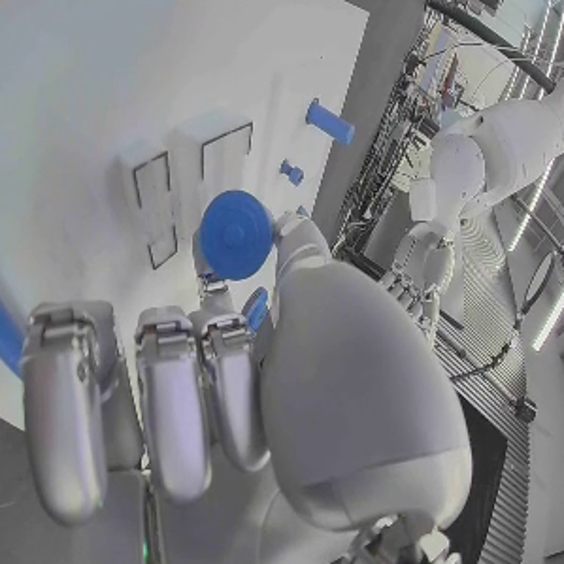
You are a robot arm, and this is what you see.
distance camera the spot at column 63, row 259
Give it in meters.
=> ~0.090 m
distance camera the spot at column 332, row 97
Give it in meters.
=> ~0.240 m
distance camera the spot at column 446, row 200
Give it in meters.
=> ~0.294 m
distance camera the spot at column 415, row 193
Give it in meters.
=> ~0.309 m
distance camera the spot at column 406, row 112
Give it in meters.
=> ~0.618 m
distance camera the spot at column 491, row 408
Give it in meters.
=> ~1.078 m
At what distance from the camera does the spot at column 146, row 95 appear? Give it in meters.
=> ~0.091 m
